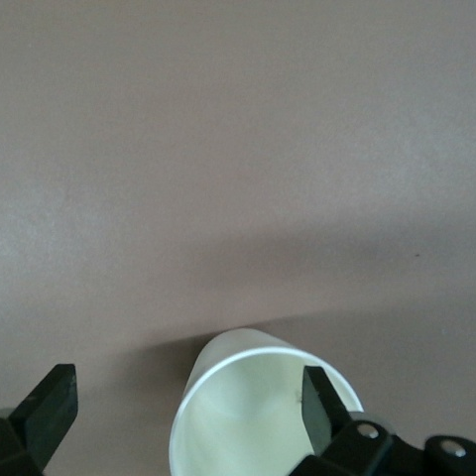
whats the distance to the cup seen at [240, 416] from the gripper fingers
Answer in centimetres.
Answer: 7.0 centimetres
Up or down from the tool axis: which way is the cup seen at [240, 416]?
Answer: down
